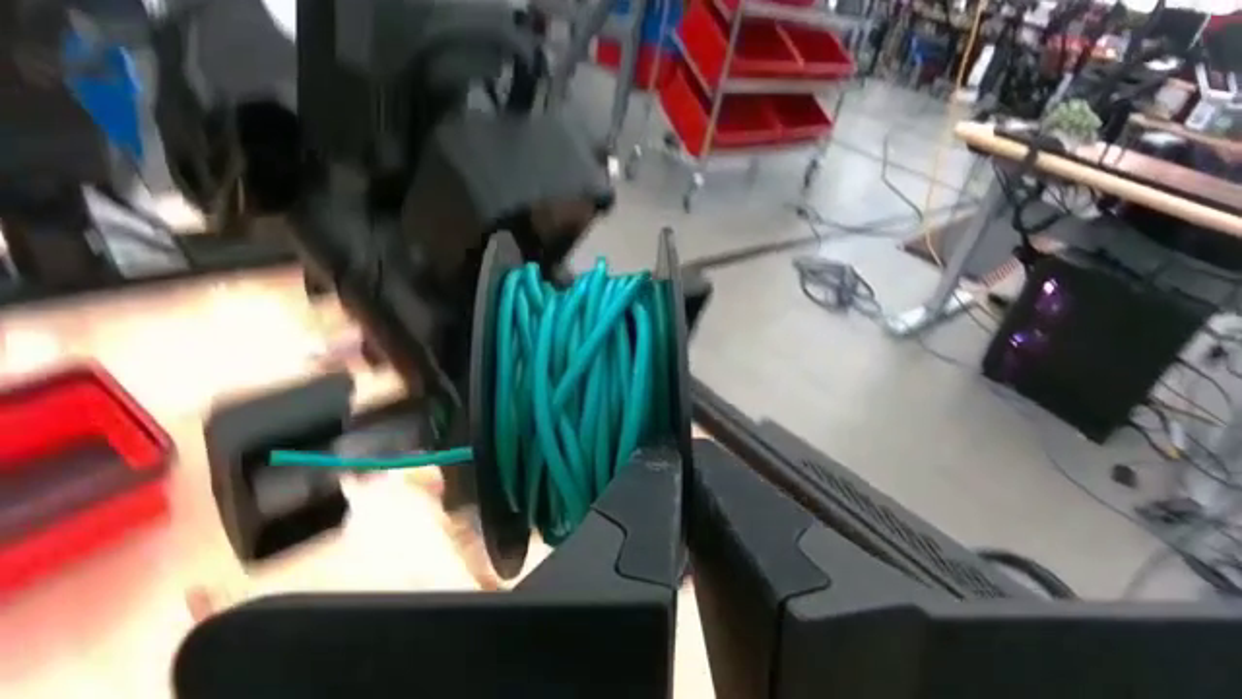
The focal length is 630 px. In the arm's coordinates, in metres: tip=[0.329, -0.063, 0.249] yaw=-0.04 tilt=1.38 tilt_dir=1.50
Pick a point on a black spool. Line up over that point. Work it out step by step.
Black spool: pixel (486, 420)
Spot straight below the gripper: (684, 459)
Offset right in the image ≈ -0.035 m
Offset up in the image ≈ 0.006 m
Image right, in the arm's axes = (cos(yaw), sin(yaw)) = (cos(-0.04), sin(-0.04)) = (0.999, -0.040)
Image up, in the arm's axes = (-sin(yaw), cos(yaw)) = (0.040, 0.999)
Move = offset right × image right + offset up × image up = -0.035 × (0.999, -0.040) + 0.006 × (0.040, 0.999) = (-0.035, 0.007) m
Goal = tip + move = (0.329, -0.063) + (-0.035, 0.007) = (0.294, -0.056) m
Length of the move = √((-0.035)² + 0.007²) = 0.036 m
Lined up before the move (within 0.02 m)? 0.036 ≥ 0.02, so no
